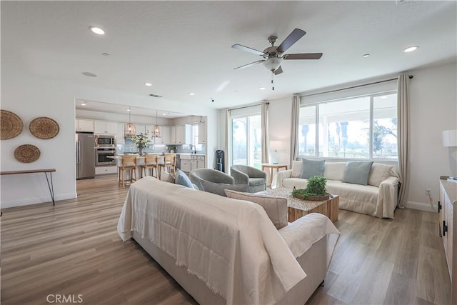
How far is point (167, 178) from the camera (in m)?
2.555
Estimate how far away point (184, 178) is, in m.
2.383
